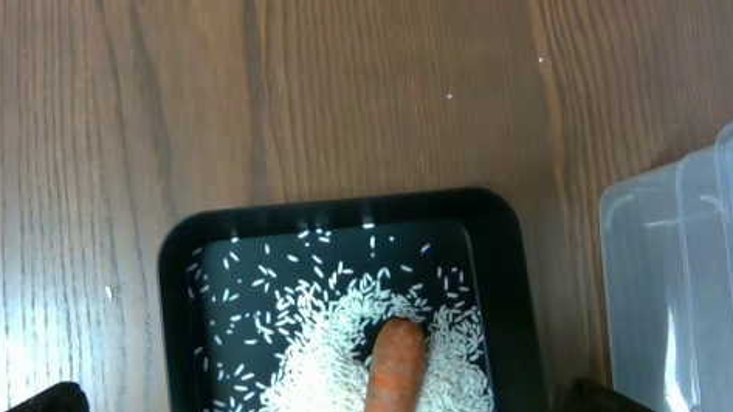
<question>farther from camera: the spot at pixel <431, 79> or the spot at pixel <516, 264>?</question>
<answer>spot at pixel <431, 79></answer>
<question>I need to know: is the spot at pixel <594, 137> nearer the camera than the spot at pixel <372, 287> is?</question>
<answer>no</answer>
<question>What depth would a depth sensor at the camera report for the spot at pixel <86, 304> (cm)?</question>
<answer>24.9</answer>
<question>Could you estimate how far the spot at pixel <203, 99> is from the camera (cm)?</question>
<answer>28.5</answer>
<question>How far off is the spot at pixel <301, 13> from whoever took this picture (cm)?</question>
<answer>31.1</answer>
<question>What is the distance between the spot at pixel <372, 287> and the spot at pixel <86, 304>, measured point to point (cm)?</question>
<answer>15.5</answer>
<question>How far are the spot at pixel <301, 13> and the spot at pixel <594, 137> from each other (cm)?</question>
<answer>20.7</answer>
